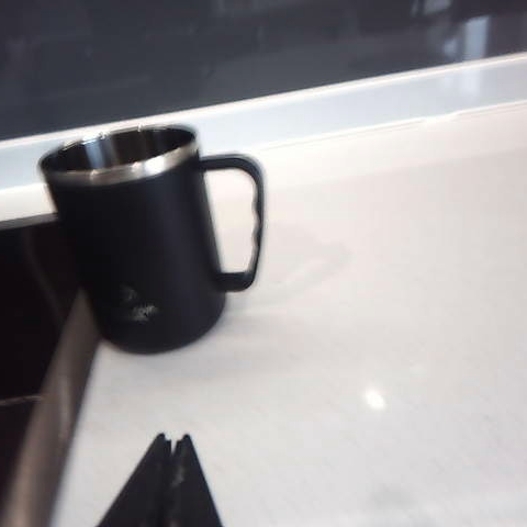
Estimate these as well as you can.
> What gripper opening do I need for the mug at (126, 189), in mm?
The true width of the mug at (126, 189) is 106 mm.
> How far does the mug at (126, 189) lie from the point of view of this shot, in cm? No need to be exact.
The depth of the mug at (126, 189) is 24 cm.
